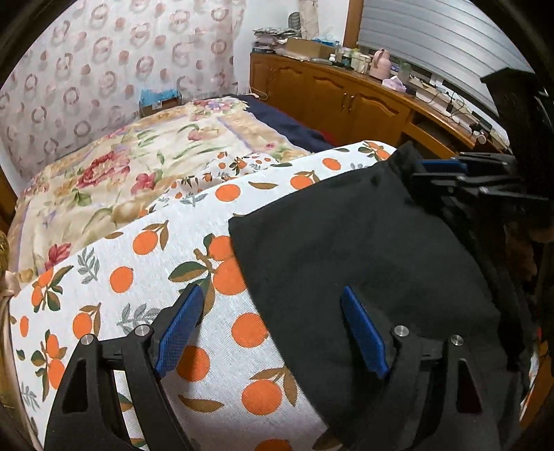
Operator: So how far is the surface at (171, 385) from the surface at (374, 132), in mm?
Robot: Close to 1313 mm.
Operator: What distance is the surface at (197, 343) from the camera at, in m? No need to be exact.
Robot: That's 0.10 m.
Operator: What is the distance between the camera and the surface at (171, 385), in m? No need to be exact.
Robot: Estimated at 0.08 m.
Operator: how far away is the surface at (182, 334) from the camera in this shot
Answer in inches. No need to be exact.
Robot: The camera is 3 in from the surface at (182, 334).
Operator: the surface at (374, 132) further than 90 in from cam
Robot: No
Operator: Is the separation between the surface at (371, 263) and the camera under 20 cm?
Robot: Yes
